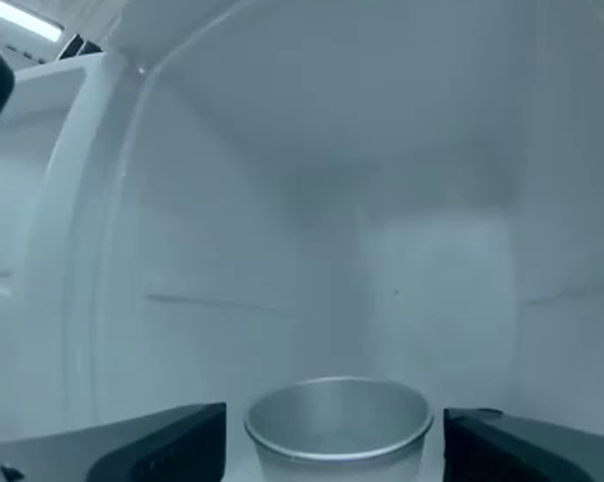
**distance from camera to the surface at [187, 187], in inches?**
7.5 inches.

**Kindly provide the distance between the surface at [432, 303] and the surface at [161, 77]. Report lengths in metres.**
0.278 metres.

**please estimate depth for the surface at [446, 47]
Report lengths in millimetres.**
161 millimetres.

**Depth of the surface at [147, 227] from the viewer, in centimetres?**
16.2 centimetres.

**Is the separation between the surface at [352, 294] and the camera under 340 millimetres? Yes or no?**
Yes.

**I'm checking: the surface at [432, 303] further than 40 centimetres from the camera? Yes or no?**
No.

